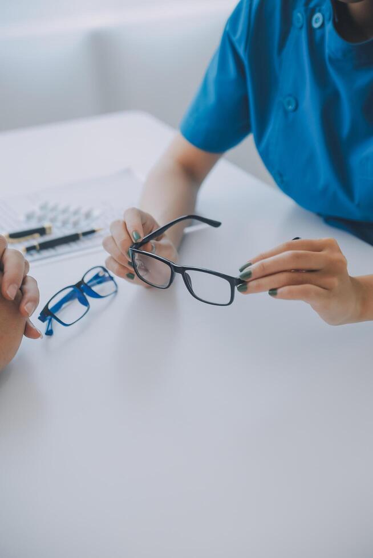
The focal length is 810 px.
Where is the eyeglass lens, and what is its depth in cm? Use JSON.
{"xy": [209, 287], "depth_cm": 96.7}
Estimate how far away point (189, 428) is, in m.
0.840
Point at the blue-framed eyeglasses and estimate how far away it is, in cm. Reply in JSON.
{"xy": [77, 298], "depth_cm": 102.5}
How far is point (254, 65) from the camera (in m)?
1.158
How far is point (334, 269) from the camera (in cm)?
88.1
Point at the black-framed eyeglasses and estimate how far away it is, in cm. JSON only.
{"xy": [191, 275], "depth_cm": 96.6}
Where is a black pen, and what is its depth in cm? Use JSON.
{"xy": [59, 241], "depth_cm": 116.9}
